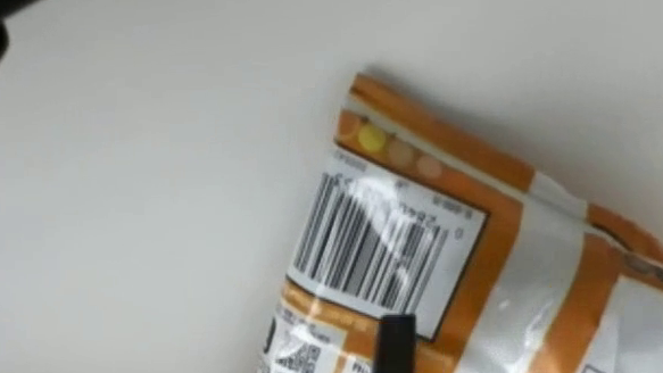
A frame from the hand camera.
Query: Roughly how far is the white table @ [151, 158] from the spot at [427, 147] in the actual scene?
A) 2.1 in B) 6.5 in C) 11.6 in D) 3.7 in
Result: A
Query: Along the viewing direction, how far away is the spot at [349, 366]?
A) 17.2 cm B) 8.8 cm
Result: A
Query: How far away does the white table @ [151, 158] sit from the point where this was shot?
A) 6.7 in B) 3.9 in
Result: A
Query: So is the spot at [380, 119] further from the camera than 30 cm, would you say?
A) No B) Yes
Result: A
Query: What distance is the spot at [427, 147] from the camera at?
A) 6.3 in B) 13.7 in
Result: A
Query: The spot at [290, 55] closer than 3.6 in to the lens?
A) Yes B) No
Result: B
